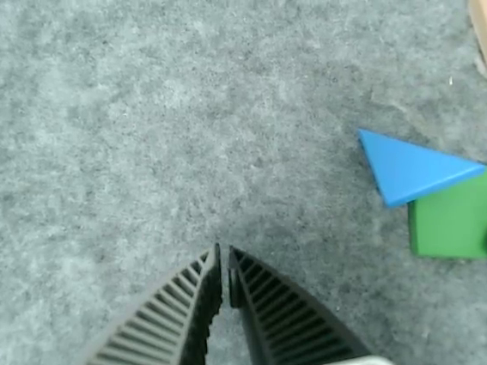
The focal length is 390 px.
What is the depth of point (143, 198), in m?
0.147
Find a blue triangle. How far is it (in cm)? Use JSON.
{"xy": [414, 167], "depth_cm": 13.6}
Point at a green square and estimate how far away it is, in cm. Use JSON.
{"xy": [459, 215], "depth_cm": 13.8}
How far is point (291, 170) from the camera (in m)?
0.149
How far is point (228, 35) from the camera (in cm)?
16.2
